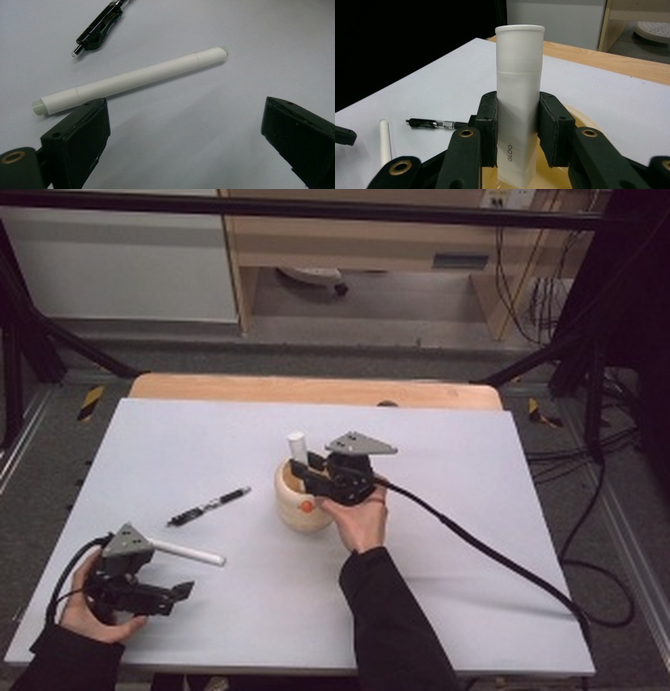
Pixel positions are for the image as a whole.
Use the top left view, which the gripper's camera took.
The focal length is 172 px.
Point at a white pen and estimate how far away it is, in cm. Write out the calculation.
Pixel: (130, 80)
Edges: (33, 109), (227, 51)
Apparent span = √((227 − 33)² + (109 − 51)²) = 202 px
True span ≈ 14.9 cm
Depth = focal length × true span ÷ apparent span = 172 × 14.9 ÷ 202 = 12.7 cm
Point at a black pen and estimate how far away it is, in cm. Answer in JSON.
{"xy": [98, 27], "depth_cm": 14.1}
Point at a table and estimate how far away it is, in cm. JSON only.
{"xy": [244, 50], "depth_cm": 15.7}
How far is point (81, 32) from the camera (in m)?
0.150
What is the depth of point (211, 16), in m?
0.172
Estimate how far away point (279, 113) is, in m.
0.077
